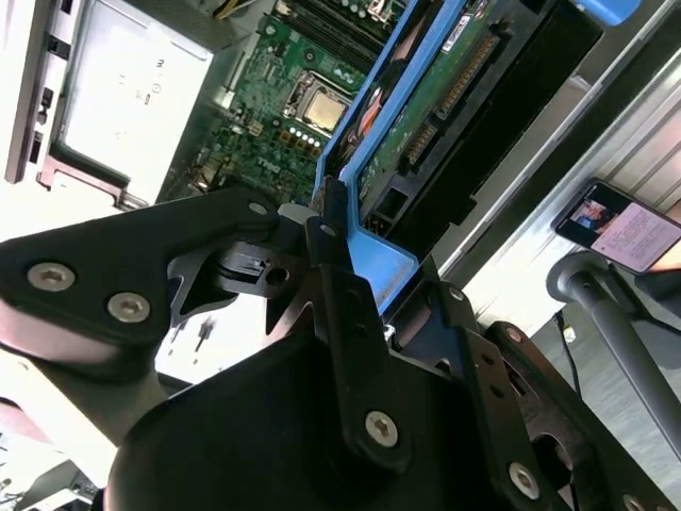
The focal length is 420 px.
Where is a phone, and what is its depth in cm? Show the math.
Pixel: (603, 220)
Edge pixels: (610, 259), (638, 202)
Apparent size = √((638 - 610)² + (259 - 202)²) = 64 px
Actual size ≈ 8.0 cm
Distance = focal length · actual size / apparent size = 420 · 8.0 / 64 = 52.5 cm
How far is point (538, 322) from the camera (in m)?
0.613
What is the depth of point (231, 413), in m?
0.063
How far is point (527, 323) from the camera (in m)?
0.613
